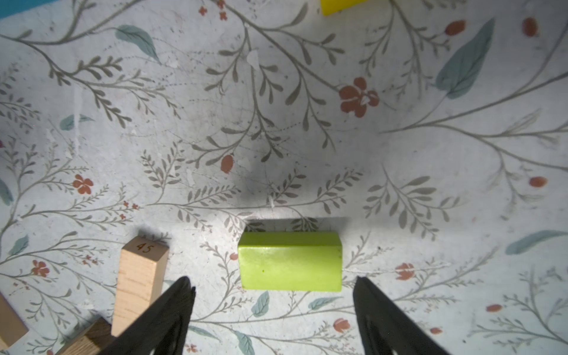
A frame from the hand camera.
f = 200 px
side offset the lime green block: right: 8 mm
estimated depth of the lime green block: 117 mm
